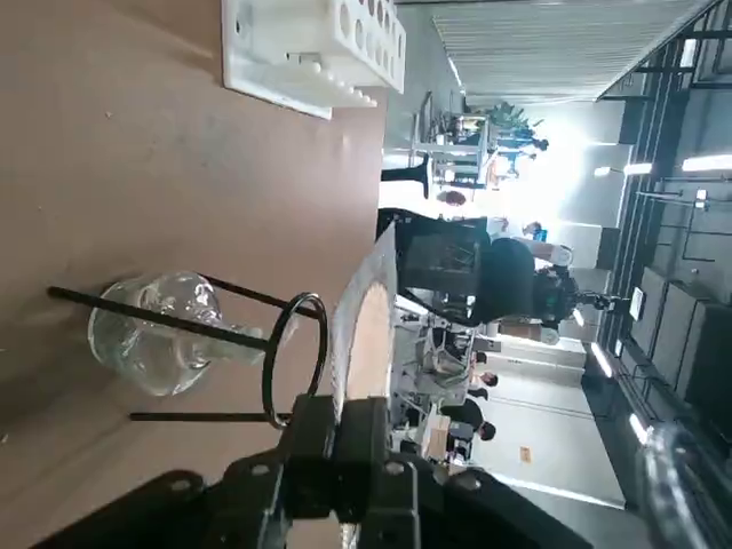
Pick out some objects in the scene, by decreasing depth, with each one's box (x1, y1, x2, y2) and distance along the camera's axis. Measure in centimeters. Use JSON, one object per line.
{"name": "black office chair", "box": [377, 209, 534, 327], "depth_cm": 187.8}
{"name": "white test tube rack", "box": [222, 0, 406, 119], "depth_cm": 37.2}
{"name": "clear glass flask", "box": [88, 271, 264, 396], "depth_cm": 26.2}

